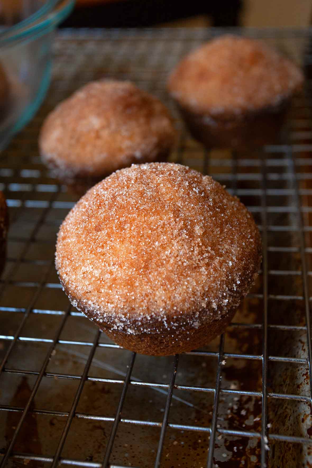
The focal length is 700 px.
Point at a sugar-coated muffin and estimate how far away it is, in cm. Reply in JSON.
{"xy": [158, 257], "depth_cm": 24.6}
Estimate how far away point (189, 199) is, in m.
0.26
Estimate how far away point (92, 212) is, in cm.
26.2
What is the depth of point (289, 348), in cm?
28.6
